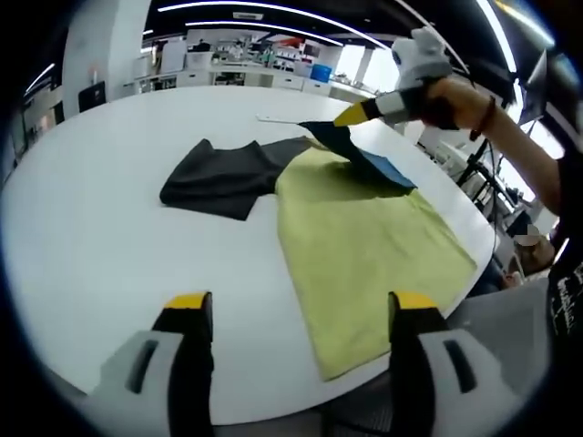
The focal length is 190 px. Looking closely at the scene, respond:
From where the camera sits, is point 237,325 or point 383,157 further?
point 383,157

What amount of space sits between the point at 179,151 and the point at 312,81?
7.943 ft

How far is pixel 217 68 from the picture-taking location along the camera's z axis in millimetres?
1695

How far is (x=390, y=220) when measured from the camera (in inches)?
11.62

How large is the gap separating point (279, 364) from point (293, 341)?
0.084 ft

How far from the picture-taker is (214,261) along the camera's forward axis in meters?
0.178

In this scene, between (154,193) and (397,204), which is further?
(397,204)

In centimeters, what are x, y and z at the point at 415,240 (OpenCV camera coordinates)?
(19.5, 4.4, 27.5)

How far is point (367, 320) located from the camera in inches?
6.55

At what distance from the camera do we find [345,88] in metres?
2.422

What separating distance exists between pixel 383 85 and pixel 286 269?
19.037ft

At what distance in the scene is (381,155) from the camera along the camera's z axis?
1.681 ft

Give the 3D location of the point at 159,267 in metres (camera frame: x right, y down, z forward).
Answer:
(-0.143, 0.054, 0.153)

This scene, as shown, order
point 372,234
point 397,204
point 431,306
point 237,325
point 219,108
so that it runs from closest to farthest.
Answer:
point 431,306 → point 237,325 → point 372,234 → point 397,204 → point 219,108

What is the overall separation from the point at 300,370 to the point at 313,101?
1004 mm

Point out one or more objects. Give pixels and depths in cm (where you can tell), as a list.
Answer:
- blue sleeve [369, 162]
- dark sleeve [222, 179]: 25.7 cm
- white worktop [82, 237]
- garment [364, 246]: 24.0 cm

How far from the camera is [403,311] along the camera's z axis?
0.083m

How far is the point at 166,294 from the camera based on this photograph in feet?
0.449
